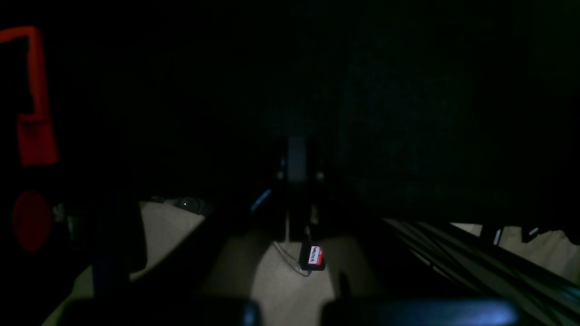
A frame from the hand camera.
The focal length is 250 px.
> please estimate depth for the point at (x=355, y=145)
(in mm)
136 mm
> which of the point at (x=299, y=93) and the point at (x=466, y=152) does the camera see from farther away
The point at (x=466, y=152)
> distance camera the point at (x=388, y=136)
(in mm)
139 mm
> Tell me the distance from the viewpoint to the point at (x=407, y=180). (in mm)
148 mm
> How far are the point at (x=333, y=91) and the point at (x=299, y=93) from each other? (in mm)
18 mm
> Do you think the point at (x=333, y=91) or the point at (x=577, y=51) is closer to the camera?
The point at (x=333, y=91)
